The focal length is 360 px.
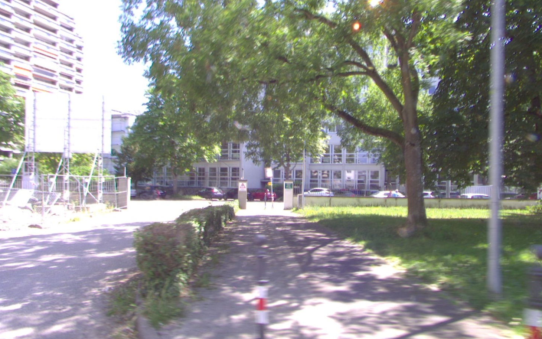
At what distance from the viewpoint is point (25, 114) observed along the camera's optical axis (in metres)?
26.8

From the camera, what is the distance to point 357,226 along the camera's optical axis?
38.4 feet

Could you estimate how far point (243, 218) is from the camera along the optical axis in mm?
15837

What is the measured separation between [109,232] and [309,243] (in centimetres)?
763

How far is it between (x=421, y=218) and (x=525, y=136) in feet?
17.9

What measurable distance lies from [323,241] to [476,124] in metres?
9.37

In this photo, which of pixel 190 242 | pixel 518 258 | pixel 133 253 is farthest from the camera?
pixel 133 253

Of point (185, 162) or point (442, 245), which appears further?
point (185, 162)

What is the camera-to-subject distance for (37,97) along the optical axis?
2279 centimetres

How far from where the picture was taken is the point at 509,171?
12.5 meters

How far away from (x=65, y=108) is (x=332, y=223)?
62.0ft

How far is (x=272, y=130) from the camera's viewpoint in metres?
16.7

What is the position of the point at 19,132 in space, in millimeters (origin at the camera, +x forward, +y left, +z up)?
(26858, 18237, 2568)

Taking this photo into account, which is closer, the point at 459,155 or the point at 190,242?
the point at 190,242

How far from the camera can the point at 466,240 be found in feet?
30.1

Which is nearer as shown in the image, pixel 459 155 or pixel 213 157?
pixel 459 155

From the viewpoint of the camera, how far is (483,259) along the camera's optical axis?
6456 millimetres

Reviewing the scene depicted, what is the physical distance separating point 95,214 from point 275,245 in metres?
13.5

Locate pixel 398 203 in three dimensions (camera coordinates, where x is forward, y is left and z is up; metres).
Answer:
(24.53, -8.66, -2.23)

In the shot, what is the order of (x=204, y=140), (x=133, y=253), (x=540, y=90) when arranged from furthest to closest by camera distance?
(x=540, y=90), (x=204, y=140), (x=133, y=253)

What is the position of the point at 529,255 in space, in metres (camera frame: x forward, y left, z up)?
(6.93, -5.02, -1.61)

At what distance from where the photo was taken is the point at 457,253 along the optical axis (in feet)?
23.0

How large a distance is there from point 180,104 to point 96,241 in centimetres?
452
